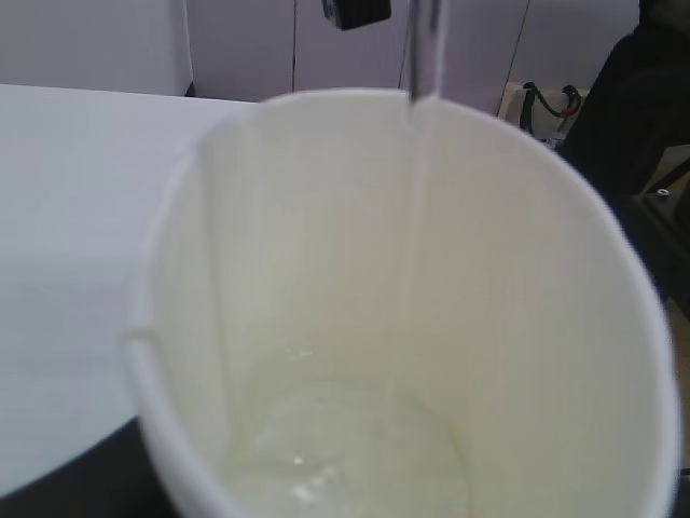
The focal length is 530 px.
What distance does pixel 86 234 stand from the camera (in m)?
0.304

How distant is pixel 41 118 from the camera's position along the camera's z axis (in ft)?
1.354

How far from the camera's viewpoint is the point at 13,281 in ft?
0.885

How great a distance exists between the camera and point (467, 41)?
2263 millimetres

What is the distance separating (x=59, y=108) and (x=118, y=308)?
0.812ft

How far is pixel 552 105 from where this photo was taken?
2464 millimetres

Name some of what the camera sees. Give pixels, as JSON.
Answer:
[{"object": "cup", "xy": [325, 271]}]

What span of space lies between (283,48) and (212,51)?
0.893ft

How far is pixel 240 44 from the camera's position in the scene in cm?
207.8

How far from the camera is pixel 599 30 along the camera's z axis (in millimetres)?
2256

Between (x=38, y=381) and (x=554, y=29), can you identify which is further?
(x=554, y=29)

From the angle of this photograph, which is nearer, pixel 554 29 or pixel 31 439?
pixel 31 439

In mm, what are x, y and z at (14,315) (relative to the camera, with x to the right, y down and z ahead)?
(-155, 35, 252)

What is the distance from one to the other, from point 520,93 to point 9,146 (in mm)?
2356

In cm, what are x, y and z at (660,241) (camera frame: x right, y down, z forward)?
(18.0, 0.0, 30.6)

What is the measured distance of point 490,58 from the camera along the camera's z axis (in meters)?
2.317

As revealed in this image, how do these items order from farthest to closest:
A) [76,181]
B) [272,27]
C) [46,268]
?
[272,27] > [76,181] > [46,268]

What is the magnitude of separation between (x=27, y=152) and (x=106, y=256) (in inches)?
5.44
